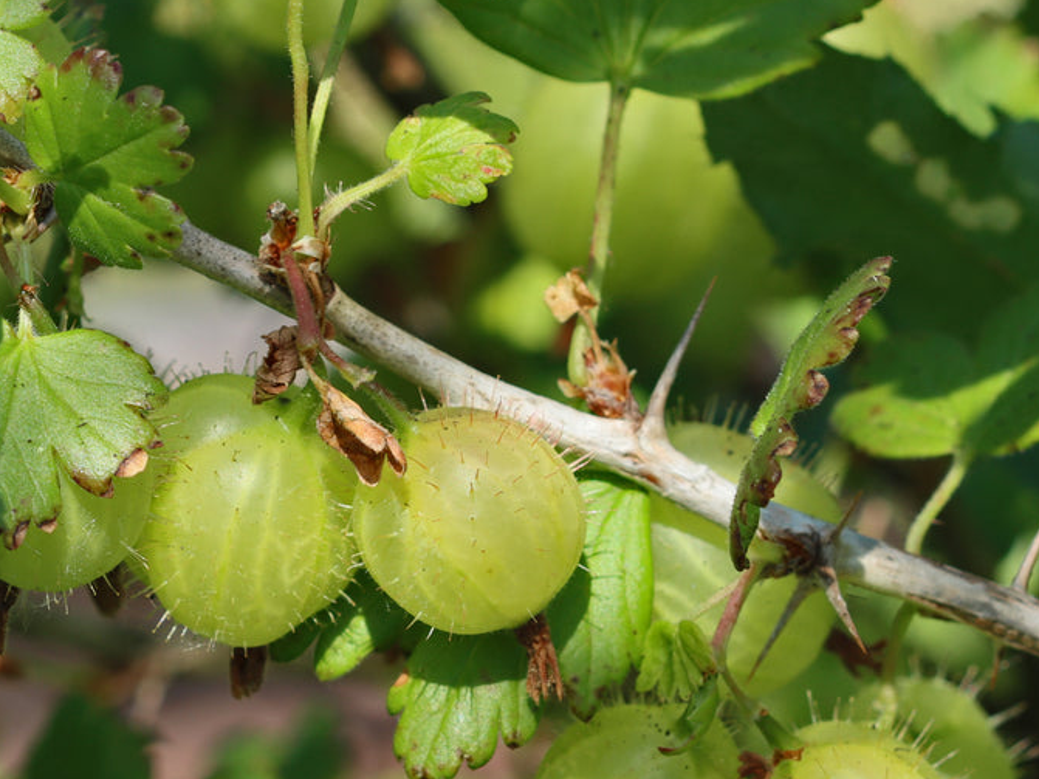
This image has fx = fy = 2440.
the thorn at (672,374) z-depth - 148 mm.
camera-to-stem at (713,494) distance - 148 mm.
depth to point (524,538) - 139 mm.
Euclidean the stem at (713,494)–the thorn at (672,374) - 8 mm.
